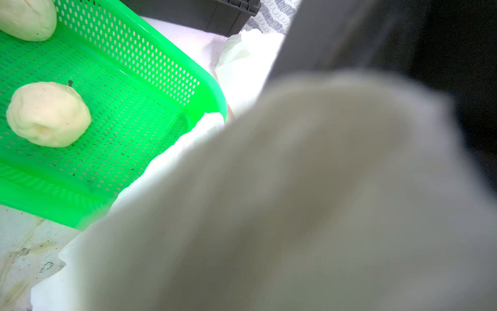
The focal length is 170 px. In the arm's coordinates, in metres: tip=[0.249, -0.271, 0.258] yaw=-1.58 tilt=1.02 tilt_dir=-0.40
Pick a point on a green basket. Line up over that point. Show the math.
Green basket: pixel (134, 67)
Where the gripper would land: (165, 242)
Gap right in the image ≈ -0.106 m
Gap up in the image ≈ 0.267 m
Image right, in the arm's axes = (cos(yaw), sin(yaw)) = (cos(-1.58), sin(-1.58)) = (-0.009, -1.000)
Image up, in the arm's axes = (-sin(yaw), cos(yaw)) = (1.000, -0.009)
Move = gap right · image right + gap up · image up = -0.106 · (-0.009, -1.000) + 0.267 · (1.000, -0.009) = (0.268, 0.104) m
New position = tip + move = (0.249, -0.271) + (0.268, 0.104) = (0.517, -0.167) m
Distance to move = √(0.268² + 0.104²) = 0.287 m
Lined up before moving (within 0.02 m)? 0.287 ≥ 0.02, so no
